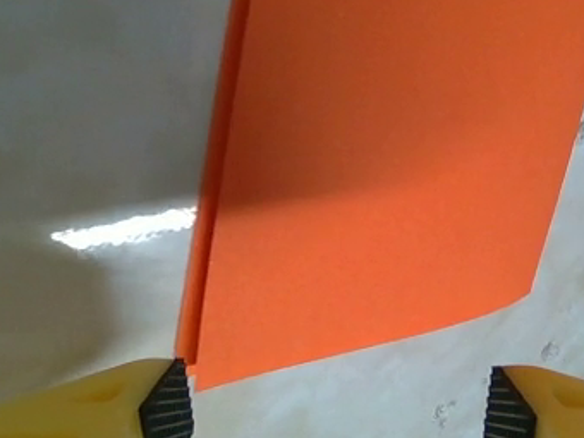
Q1. What's the range from the camera to the paper at (431, 40) (cm)?
A1. Somewhere near 11.6 centimetres.

Q2. What's the range from the camera to point (9, 102) (cm)?
A2. Somewhere near 7.9 centimetres.

Q3. What's the range from the camera to point (188, 73) (cm)?
A3. Somewhere near 9.1 centimetres.

Q4. What's the range from the camera to point (431, 394) (cm)?
A4. Somewhere near 16.8 centimetres.

Q5. What's the range from the camera to point (368, 342) (cm)?
A5. Somewhere near 14.2 centimetres.

Q6. What's the range from the camera to point (231, 69) (cm)?
A6. Somewhere near 9.5 centimetres.

Q7. Determine whether point (356, 371) is positioned at a distance of less than 8 centimetres from the camera. Write 1 for yes and 0 for no.
A7. 0

